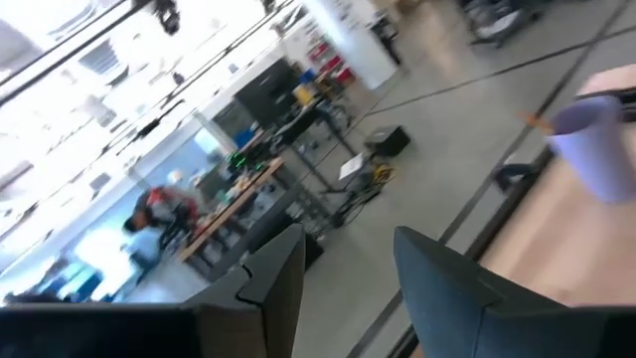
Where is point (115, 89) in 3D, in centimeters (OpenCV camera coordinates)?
(-232.1, -105.1, 360.9)

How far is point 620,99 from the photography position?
54.1 centimetres

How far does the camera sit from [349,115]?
344.5 cm

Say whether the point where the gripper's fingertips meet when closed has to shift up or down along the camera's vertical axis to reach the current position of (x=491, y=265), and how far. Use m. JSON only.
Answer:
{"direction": "down", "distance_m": 0.109}

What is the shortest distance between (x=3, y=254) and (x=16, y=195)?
2.070 ft

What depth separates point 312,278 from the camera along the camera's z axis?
2.624 m

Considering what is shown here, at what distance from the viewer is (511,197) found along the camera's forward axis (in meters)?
0.556

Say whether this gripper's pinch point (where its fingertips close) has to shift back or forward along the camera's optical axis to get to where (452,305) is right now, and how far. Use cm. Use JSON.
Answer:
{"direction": "back", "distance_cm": 4.1}

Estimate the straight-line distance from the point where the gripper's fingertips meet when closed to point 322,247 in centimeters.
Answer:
285.2

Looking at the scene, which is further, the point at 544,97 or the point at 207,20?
the point at 207,20

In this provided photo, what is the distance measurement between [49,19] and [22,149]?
169.7 cm

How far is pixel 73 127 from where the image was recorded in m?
3.513

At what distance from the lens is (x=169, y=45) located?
372.6 cm

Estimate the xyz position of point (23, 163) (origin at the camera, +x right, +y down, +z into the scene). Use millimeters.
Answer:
(-3155, -195, 3377)

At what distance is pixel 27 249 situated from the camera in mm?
3439

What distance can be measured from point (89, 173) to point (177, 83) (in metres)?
1.425

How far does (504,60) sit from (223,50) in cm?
318.9

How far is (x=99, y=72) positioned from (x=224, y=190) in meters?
1.972

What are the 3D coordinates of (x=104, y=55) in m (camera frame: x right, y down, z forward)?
(-2.300, -1.349, 3.391)

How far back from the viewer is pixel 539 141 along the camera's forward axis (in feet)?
6.504

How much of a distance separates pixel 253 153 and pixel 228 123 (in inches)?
28.85

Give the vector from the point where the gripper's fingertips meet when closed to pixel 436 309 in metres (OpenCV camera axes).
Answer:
(0.017, 0.011, -0.033)

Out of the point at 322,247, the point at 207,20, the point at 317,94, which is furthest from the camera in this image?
the point at 207,20

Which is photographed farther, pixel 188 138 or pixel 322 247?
pixel 188 138

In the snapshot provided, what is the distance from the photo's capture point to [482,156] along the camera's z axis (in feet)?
7.518

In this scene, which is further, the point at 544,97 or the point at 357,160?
the point at 357,160

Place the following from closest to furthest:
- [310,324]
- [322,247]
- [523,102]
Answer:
[310,324]
[523,102]
[322,247]
